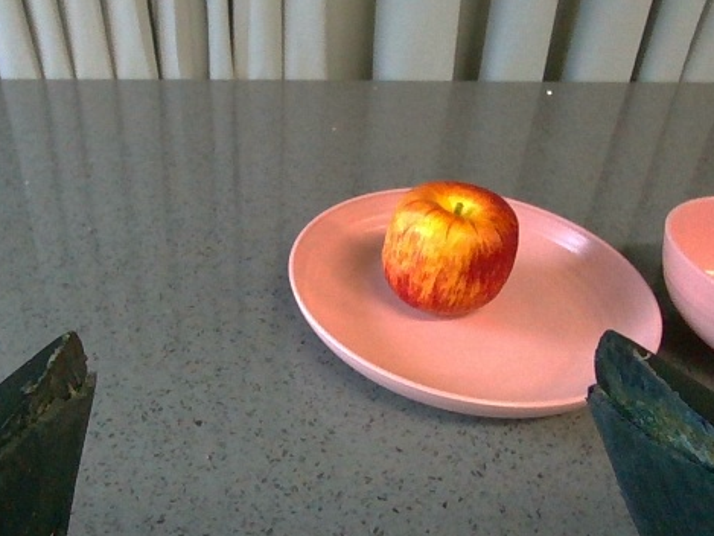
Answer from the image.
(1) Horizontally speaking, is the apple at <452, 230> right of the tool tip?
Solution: yes
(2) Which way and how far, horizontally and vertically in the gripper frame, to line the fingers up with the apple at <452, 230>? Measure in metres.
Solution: 0.080 m to the right / 0.089 m down
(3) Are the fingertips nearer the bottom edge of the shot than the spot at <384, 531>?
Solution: no
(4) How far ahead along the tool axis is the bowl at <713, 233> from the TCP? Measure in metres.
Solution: 0.226 m
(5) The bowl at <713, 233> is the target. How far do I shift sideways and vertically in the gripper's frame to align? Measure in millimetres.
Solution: 252 mm to the right / 120 mm down
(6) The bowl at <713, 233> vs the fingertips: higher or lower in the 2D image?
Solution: higher
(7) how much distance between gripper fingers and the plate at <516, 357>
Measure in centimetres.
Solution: 24.5 cm
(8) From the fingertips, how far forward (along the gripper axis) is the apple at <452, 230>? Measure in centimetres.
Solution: 18.0 cm
